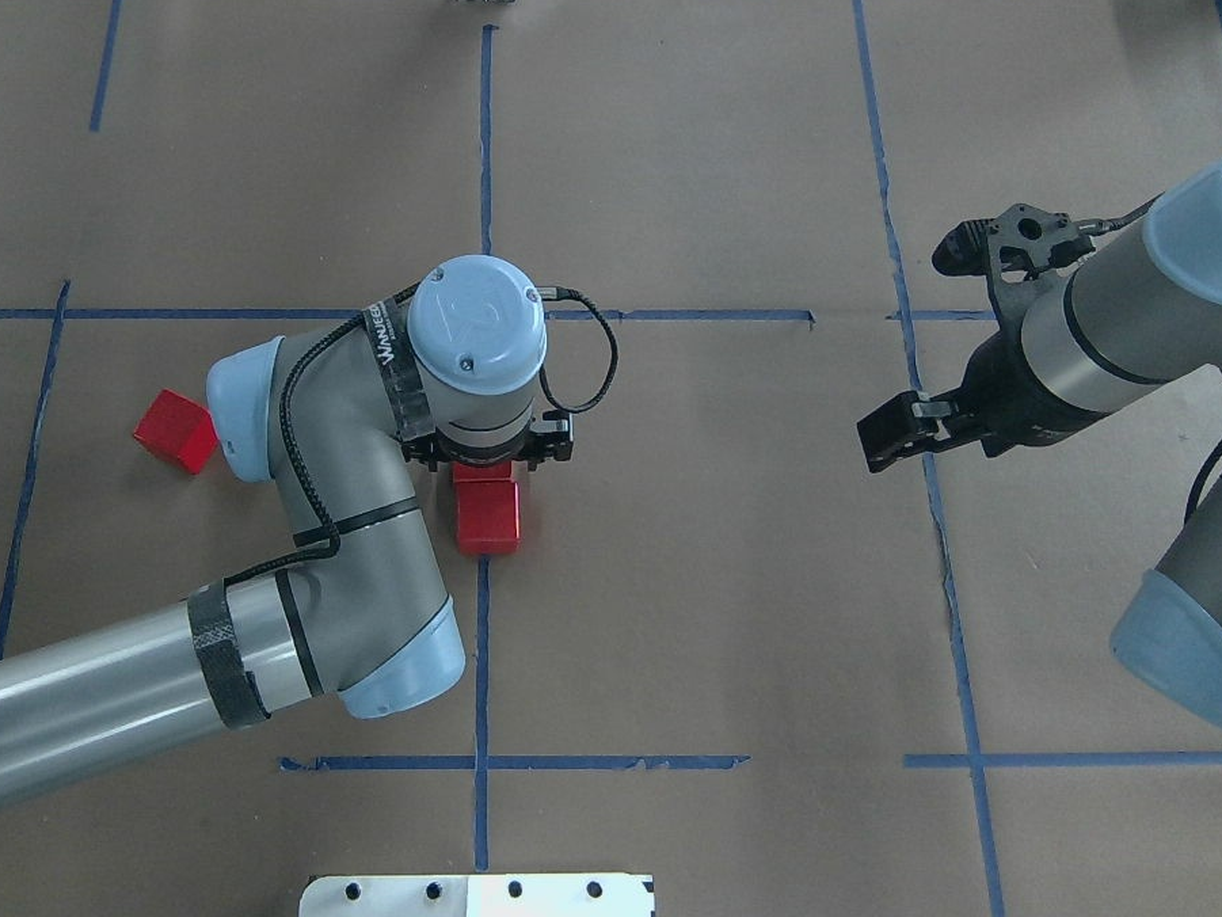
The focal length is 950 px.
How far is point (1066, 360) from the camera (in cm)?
49.9
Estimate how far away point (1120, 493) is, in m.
0.84
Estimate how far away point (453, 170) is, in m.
0.95
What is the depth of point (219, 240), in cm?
92.7
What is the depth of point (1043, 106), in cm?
98.4
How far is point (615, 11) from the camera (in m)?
1.03
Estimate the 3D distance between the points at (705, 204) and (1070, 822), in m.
0.62
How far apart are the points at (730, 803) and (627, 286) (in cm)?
46.4
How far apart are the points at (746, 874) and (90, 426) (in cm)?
67.0
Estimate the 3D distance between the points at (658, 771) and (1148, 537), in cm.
47.6
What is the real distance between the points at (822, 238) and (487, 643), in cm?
51.2
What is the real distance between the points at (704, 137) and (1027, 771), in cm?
64.7
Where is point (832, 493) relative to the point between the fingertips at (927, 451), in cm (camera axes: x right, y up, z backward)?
-2.1, -4.1, -14.3
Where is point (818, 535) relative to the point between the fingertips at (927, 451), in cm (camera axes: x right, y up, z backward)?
-3.7, -7.6, -12.8
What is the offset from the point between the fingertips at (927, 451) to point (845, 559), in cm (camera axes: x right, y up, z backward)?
-1.6, -9.7, -12.3
